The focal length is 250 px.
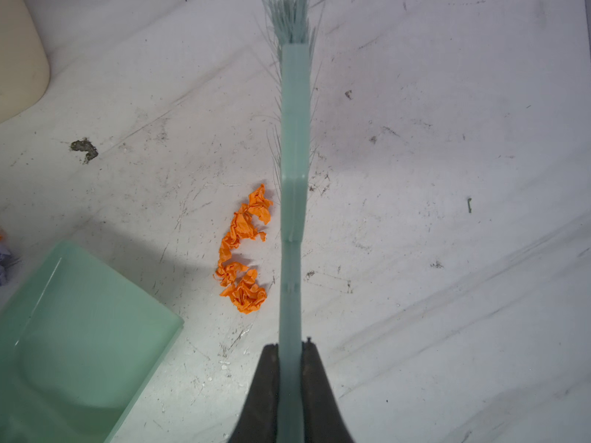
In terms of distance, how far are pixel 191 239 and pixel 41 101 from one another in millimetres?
228

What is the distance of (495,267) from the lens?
280mm

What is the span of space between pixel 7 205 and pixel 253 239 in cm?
27.5

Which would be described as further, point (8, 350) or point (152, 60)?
point (152, 60)

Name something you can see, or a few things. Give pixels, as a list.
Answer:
- brush [293, 153]

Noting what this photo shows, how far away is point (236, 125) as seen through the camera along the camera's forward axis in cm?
27.6

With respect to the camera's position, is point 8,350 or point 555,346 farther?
point 555,346

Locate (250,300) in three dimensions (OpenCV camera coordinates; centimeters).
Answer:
(-4.7, 7.7, 26.2)

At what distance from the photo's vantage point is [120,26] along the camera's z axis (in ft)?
0.903

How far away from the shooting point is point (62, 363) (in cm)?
21.2

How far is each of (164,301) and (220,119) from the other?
19.7 centimetres

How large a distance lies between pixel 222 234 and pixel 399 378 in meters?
0.237

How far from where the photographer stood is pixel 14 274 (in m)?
0.261

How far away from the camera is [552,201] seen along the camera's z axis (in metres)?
0.285

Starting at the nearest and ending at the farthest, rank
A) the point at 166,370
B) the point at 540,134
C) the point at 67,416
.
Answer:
the point at 67,416
the point at 166,370
the point at 540,134

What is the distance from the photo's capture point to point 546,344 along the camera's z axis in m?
0.278

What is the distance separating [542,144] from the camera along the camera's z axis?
0.943ft

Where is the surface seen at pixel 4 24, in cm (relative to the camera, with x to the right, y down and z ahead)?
(-27.0, -17.1, 21.6)
